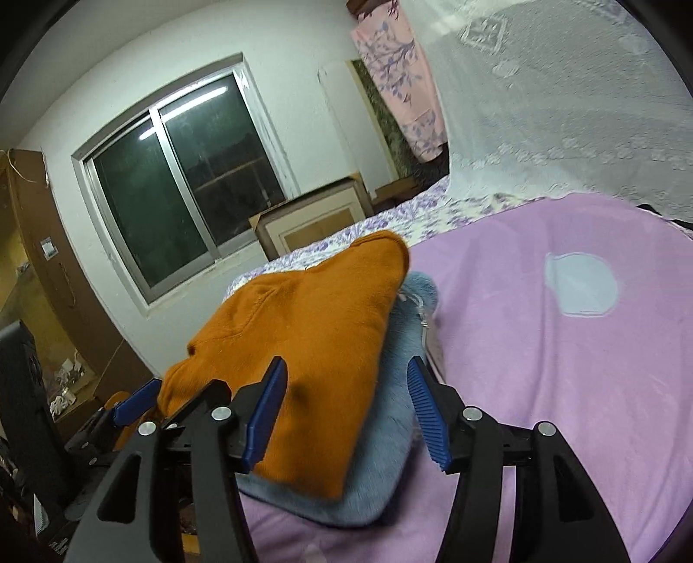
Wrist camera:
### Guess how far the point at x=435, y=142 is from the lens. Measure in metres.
about 1.080 metres

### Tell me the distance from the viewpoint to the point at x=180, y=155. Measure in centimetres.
about 114.4 centimetres

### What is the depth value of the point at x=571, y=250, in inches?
about 13.8 inches

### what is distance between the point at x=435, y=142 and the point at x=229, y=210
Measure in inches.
about 46.4 inches

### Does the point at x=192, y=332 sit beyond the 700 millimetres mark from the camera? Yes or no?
yes

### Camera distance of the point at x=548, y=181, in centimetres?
about 55.4 centimetres

